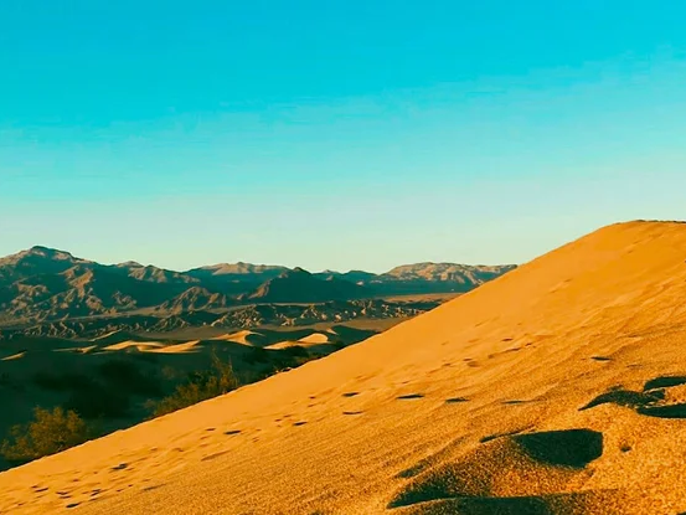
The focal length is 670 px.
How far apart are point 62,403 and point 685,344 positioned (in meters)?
25.6

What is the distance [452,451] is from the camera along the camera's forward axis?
447cm

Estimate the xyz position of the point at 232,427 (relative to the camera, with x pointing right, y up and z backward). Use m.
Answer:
(-1.62, -2.50, -9.82)

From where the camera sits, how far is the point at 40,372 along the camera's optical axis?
31.1 m

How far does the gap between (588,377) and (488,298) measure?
928cm

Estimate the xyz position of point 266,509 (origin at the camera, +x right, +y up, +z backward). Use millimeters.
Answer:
(-495, -1622, -4299)

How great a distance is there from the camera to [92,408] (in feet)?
84.3

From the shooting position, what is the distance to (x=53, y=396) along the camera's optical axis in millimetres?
28699

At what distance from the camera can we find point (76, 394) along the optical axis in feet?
90.9

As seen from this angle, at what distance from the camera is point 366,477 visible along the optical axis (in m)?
4.43

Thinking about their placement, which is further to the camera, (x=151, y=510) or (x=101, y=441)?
(x=101, y=441)

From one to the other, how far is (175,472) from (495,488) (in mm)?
4830

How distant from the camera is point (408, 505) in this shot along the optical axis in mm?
3352

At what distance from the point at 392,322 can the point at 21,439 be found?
2362 inches

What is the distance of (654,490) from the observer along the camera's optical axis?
2.99m

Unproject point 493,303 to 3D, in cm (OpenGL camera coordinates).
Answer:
(326, -100, -1453)

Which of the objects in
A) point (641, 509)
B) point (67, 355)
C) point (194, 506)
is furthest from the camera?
point (67, 355)

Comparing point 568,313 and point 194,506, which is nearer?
point 194,506

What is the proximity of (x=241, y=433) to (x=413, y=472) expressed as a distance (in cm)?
527

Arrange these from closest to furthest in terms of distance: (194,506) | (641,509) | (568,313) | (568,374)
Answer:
(641,509) < (194,506) < (568,374) < (568,313)

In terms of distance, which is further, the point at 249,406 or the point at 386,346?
the point at 386,346

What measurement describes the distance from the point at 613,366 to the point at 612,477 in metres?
3.32

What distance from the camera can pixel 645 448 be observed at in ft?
11.7
